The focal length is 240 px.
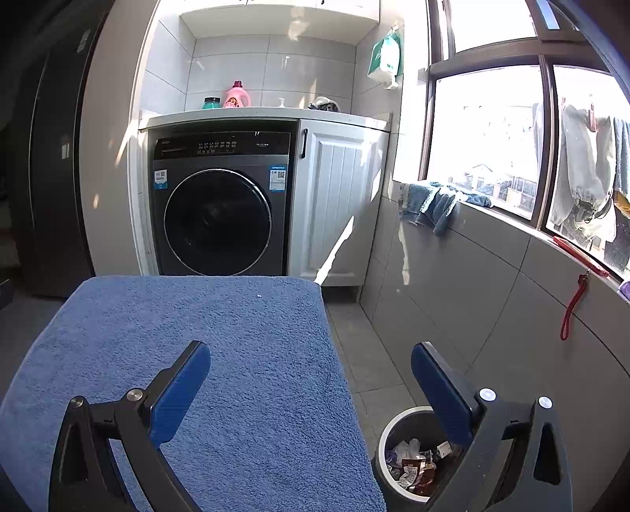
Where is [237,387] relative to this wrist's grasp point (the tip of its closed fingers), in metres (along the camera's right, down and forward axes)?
(-0.094, 0.107, 0.145)

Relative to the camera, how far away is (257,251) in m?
1.015

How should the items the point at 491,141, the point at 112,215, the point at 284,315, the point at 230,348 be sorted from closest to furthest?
the point at 230,348 → the point at 284,315 → the point at 491,141 → the point at 112,215

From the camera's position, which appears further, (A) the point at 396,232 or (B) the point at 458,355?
(A) the point at 396,232

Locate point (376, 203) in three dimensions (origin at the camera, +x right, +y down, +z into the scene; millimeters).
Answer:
(302, -328, 1055)

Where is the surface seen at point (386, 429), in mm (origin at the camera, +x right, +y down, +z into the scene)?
(158, 324, 415)

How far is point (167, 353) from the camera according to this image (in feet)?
0.987

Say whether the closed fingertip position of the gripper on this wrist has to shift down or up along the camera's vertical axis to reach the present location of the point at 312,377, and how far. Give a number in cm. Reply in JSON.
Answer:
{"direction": "down", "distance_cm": 10.0}

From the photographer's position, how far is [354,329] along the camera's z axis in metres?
1.115

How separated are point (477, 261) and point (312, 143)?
0.751 m

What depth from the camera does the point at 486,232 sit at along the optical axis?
0.475 meters

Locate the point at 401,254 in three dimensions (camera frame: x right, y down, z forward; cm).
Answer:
(35.3, -7.9, 90.3)

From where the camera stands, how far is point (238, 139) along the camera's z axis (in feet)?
2.653

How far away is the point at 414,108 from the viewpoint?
2.578 ft

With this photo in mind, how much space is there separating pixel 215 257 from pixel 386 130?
3.079 feet

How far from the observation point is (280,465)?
0.189 m

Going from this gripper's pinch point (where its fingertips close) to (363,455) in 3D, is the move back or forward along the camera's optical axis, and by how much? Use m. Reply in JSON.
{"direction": "forward", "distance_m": 0.075}

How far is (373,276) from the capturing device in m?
1.147

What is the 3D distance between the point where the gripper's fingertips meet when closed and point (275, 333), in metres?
0.257

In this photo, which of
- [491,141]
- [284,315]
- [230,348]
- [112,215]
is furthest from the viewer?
[112,215]

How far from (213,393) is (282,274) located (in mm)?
903

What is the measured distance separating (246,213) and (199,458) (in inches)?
34.87

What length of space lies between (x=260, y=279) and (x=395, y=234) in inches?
25.39

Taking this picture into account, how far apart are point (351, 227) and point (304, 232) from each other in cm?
21.8

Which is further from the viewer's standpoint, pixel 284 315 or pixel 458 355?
pixel 458 355

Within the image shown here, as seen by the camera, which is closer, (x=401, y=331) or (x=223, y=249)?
(x=401, y=331)

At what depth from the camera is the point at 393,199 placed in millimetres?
947
